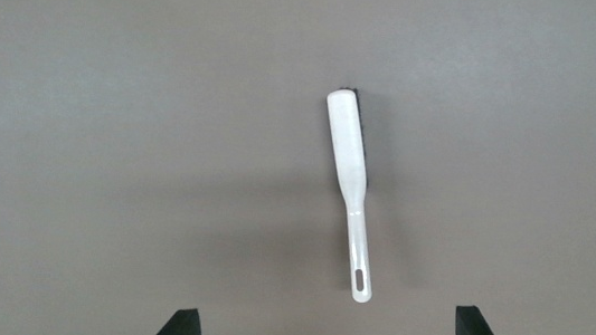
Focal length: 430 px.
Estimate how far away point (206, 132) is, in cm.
63.2
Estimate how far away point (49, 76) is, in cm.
64.3
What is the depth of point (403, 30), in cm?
59.3
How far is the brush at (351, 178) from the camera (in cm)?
57.8
